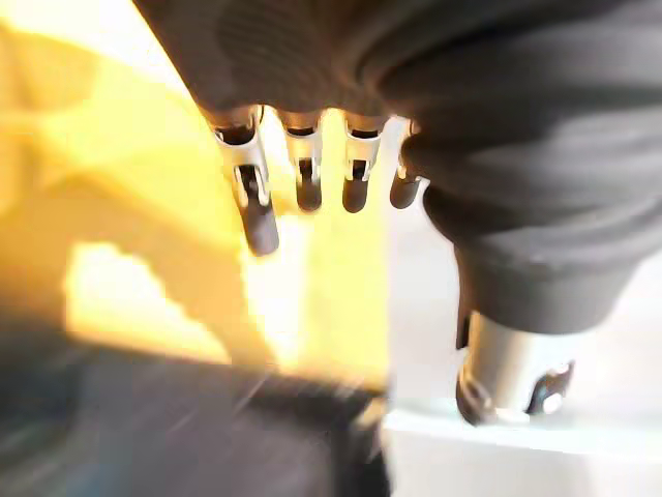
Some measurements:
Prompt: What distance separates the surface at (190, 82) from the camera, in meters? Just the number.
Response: 0.070

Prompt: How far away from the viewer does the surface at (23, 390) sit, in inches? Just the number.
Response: 2.4

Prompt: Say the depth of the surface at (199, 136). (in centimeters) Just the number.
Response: 11.5

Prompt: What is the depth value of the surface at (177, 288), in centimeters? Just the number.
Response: 9.6

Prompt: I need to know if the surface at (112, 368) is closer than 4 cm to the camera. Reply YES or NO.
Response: NO

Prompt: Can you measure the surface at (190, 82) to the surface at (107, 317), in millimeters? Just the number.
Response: 60

